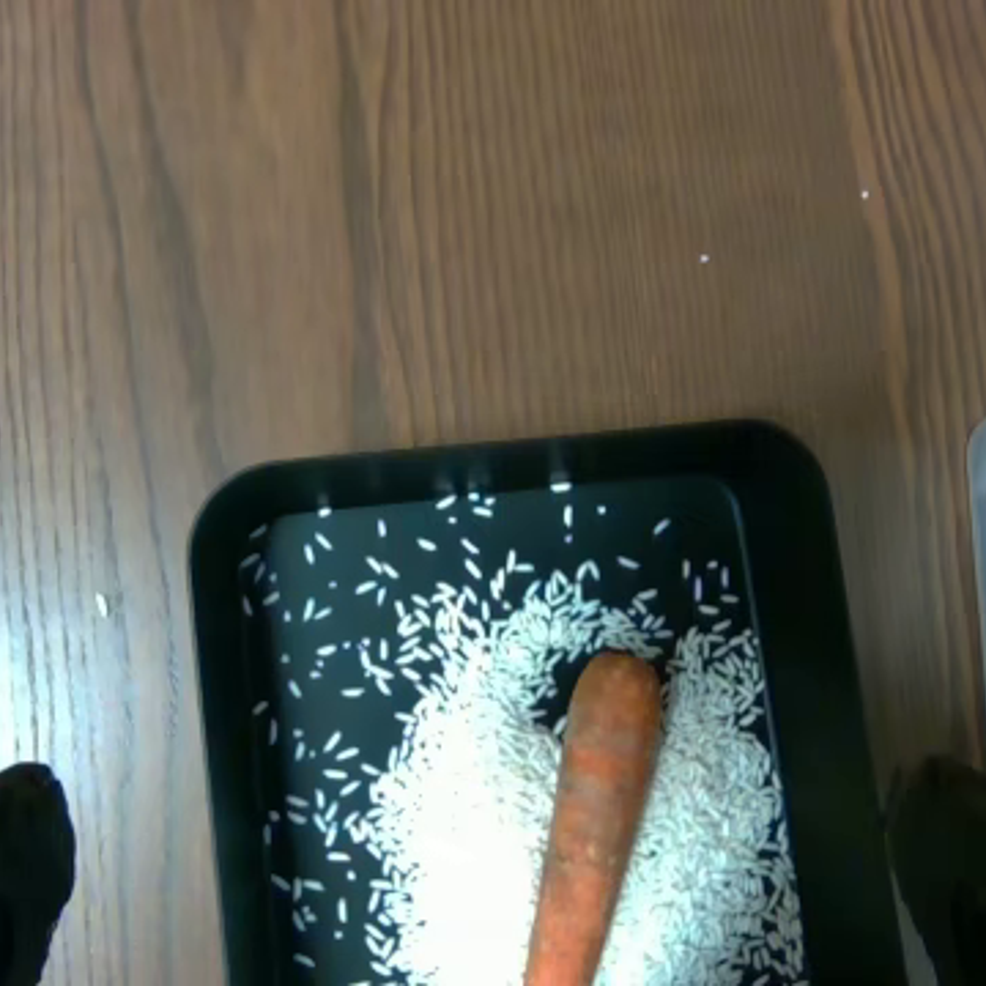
Input: How much more forward travel do the fingers need to be level with the black tray at (x=220, y=631), in millimeters? No need to be exact. Format: JSON
Output: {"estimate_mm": 138}
Input: Please report the left/right offset of the black tray at (x=220, y=631) from the gripper. (Unit: millimeters) No need to be exact. Format: JSON Use signs: + is right.
Output: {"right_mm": -71}
